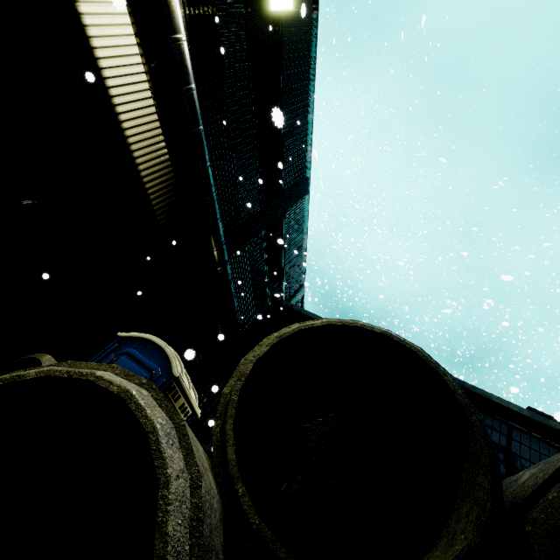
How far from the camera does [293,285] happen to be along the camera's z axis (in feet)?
63.9

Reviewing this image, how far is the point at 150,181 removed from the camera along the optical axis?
25.2ft

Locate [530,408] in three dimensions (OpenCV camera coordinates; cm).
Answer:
(939, 480, 1049)

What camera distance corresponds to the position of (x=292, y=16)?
1008cm

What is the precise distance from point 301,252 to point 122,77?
1354cm

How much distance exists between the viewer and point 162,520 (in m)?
1.19

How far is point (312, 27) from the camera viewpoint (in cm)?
1117

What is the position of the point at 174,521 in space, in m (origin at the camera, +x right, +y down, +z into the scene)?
(-0.45, 1.03, 1.20)

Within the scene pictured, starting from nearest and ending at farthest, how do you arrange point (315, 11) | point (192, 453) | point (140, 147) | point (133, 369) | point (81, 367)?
point (192, 453)
point (81, 367)
point (133, 369)
point (140, 147)
point (315, 11)

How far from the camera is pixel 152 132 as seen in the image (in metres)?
7.27

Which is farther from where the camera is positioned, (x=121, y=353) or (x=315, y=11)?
(x=315, y=11)

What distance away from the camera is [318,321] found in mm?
2771

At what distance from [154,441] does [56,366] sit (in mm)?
1002

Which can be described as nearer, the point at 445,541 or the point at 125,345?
the point at 445,541

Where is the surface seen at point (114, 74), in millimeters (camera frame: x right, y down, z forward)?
(-3611, -4468, 6098)

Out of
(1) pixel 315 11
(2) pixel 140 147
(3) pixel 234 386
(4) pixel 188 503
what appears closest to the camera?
(4) pixel 188 503

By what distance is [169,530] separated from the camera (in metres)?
1.16

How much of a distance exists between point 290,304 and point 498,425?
6.81 m

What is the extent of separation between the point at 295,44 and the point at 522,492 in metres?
13.7

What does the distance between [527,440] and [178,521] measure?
9.49 m

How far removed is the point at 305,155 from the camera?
569 inches

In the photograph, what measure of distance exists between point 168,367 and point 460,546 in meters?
4.14

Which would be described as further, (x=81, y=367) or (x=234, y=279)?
(x=234, y=279)
